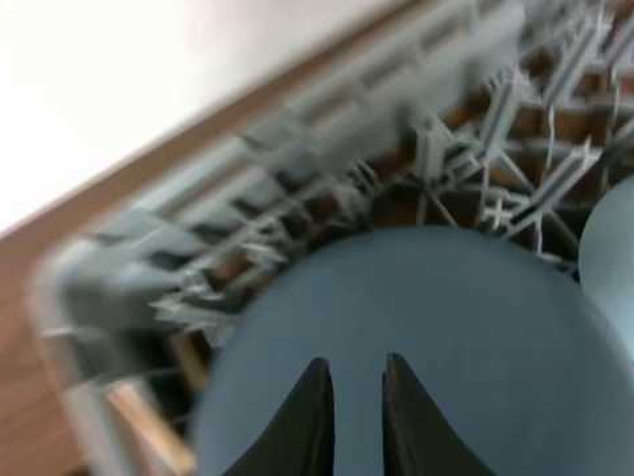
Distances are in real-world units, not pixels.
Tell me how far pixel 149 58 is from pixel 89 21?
0.142ft

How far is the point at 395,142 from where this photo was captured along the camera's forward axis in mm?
306

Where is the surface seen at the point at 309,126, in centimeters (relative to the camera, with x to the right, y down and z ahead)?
(-0.4, -6.5, 25.0)

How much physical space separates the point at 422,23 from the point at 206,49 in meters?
0.155

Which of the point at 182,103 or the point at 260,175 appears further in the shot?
the point at 182,103

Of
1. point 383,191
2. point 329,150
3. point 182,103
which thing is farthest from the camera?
point 182,103

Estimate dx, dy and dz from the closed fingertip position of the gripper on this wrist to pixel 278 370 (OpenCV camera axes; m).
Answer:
(-0.023, 0.022, 0.089)

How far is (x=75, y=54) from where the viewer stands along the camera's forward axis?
10.48 inches

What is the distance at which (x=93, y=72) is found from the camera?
0.281 meters

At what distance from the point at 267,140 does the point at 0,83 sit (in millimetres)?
161

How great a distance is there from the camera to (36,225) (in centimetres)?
37.0

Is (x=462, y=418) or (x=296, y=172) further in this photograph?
(x=296, y=172)

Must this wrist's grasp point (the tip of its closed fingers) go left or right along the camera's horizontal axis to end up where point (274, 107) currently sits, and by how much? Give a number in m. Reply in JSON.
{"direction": "left", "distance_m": 0.029}

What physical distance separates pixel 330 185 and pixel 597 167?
0.179 metres

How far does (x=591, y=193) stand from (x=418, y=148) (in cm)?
11.9

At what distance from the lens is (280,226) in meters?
0.309

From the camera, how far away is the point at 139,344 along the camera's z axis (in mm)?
275

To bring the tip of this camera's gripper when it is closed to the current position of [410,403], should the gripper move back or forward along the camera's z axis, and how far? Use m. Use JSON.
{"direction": "back", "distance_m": 0.025}

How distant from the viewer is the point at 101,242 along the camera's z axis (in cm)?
24.3

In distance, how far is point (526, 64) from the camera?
11.92 inches

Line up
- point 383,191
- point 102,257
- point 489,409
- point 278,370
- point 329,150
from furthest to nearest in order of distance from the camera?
point 383,191, point 329,150, point 102,257, point 278,370, point 489,409

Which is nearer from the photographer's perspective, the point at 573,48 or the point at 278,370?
the point at 278,370

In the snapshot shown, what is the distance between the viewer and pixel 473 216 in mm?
282

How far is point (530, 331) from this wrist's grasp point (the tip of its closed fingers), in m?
0.091

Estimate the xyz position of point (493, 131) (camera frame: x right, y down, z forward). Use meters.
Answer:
(0.124, -0.075, 0.291)

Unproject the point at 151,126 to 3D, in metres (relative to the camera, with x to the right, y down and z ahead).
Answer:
(-0.129, -0.087, 0.343)

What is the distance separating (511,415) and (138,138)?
1.058 ft
